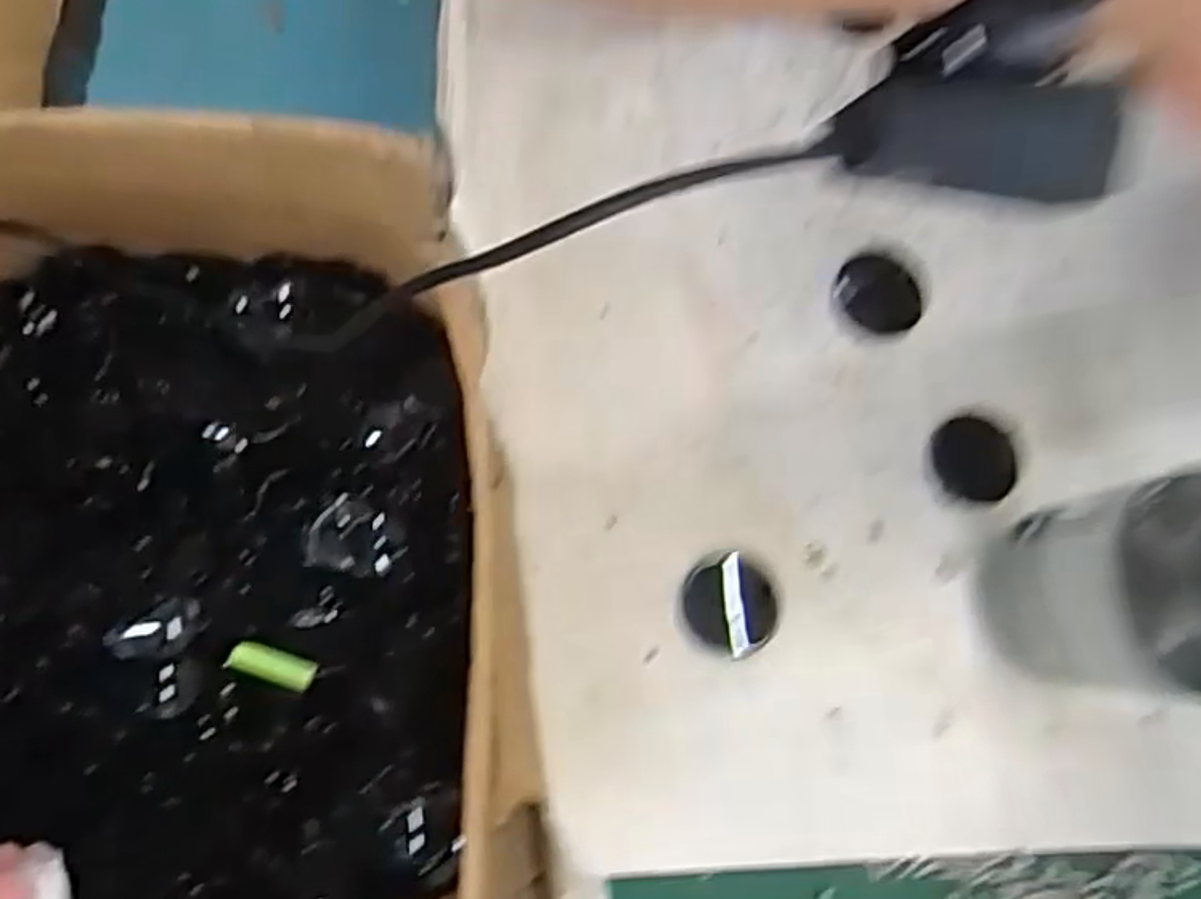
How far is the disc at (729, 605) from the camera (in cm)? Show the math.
Opposite edges: (734, 551), (734, 659)
Real size ~ 4.1 cm
Size in pixels = 659 - 551 = 108 px
Focal length ~ 950 px
Distance = focal length * real size / size in pixels = 950 * 4.1 / 108 = 36.1 cm
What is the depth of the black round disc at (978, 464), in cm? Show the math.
Opposite edges: (973, 413), (973, 504)
Real size ~ 3.6 cm
Size in pixels = 504 - 413 = 91 px
Distance = focal length * real size / size in pixels = 950 * 3.6 / 91 = 37.6 cm
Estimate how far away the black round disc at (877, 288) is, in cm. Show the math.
Opposite edges: (832, 293), (922, 293)
Real size ~ 3.7 cm
Size in pixels = 922 - 832 = 90 px
Distance = focal length * real size / size in pixels = 950 * 3.7 / 90 = 39.1 cm
